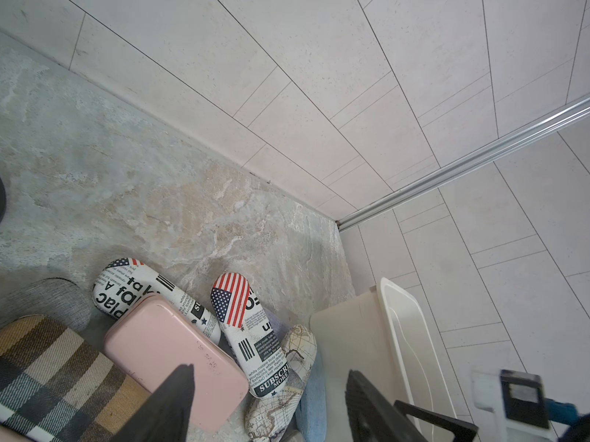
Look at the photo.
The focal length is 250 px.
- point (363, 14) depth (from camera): 0.378 meters
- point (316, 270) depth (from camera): 0.614 meters
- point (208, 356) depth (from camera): 0.260 meters
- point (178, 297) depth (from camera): 0.276 meters
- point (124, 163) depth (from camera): 0.325 meters
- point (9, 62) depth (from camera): 0.263 meters
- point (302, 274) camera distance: 0.559 meters
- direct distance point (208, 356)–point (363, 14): 0.475 meters
